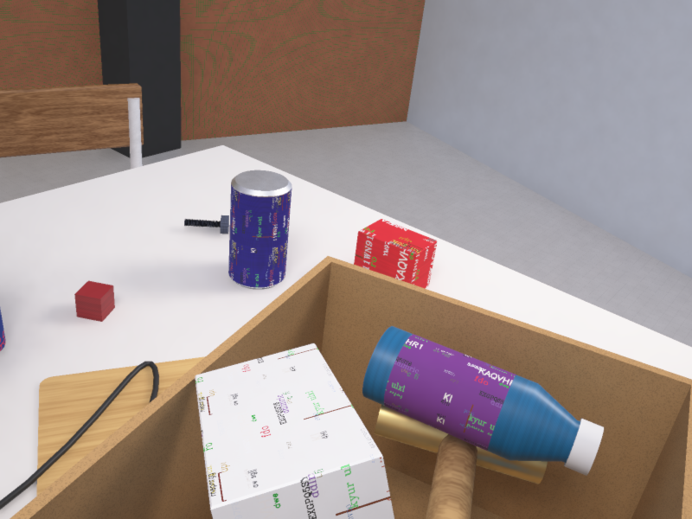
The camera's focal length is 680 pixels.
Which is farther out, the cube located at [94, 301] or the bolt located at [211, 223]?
The farther one is the bolt.
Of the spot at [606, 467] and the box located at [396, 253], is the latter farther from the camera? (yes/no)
Yes
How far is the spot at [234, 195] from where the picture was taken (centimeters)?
The depth is 73.1 cm.
